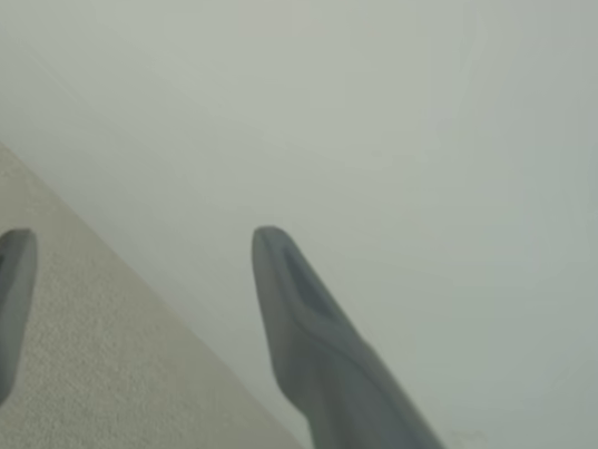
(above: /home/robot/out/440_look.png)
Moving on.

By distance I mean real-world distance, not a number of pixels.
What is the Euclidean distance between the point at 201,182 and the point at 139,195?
0.078 metres
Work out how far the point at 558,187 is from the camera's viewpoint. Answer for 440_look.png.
0.741 metres
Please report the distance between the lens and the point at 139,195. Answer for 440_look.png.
0.644 metres
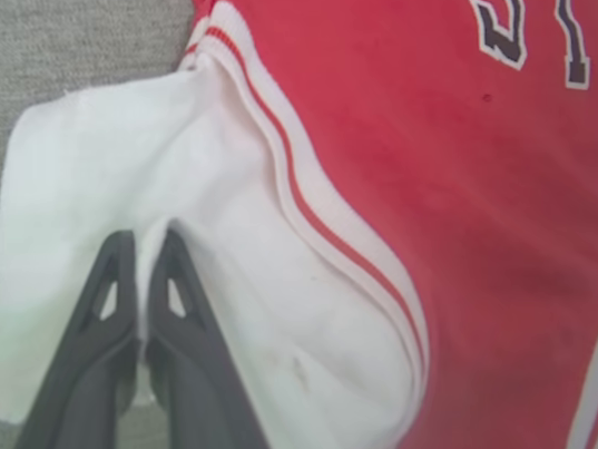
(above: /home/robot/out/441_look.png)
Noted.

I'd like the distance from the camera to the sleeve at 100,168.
0.118 metres
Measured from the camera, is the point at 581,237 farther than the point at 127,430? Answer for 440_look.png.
yep
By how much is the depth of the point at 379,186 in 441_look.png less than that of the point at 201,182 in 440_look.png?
0.489 metres
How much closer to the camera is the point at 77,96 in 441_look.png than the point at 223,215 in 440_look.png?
0.556 metres
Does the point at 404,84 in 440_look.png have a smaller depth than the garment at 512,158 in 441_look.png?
nope
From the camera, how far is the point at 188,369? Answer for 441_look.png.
0.071 metres
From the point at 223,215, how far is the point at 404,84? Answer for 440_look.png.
0.256 metres
